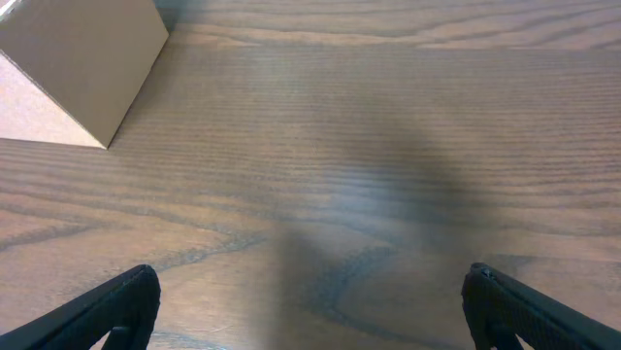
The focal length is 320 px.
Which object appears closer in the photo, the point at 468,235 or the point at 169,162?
the point at 468,235

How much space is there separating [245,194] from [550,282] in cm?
18.7

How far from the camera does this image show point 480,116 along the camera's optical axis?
23.2 cm

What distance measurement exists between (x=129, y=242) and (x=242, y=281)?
0.08m

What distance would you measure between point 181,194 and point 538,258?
224 millimetres

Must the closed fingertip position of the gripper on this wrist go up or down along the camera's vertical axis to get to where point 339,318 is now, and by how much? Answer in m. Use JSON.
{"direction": "down", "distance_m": 0.044}

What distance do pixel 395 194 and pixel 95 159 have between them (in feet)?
0.71

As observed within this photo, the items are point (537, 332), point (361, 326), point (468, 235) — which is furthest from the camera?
point (468, 235)

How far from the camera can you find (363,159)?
0.22 m

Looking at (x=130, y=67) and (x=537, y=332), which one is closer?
(x=537, y=332)

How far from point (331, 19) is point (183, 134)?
0.574 ft

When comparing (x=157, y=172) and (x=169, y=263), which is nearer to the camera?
(x=169, y=263)

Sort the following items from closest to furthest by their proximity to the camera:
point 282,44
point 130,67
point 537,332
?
point 537,332
point 130,67
point 282,44

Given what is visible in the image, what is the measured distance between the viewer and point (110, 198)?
215mm

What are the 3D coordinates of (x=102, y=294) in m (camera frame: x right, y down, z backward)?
(-0.048, 0.028, -0.073)

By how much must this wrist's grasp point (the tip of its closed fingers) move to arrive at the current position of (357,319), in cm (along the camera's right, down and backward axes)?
(2.7, 4.4, -7.5)

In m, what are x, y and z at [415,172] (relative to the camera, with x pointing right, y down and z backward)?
(0.073, -0.001, -0.212)

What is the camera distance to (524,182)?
20.4 cm

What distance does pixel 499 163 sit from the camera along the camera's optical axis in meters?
0.21

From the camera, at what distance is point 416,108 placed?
0.24m

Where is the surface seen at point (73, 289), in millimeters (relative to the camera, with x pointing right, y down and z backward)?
(-140, 69, -186)

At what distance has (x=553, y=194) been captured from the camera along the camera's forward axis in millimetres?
198

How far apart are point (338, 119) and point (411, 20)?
0.14 meters

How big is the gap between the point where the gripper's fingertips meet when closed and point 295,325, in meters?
0.09

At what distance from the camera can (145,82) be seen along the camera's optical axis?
0.27 m

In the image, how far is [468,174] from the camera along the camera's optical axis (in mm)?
209

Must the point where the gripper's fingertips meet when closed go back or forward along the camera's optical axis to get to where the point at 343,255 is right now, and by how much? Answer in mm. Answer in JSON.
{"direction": "forward", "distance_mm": 92}
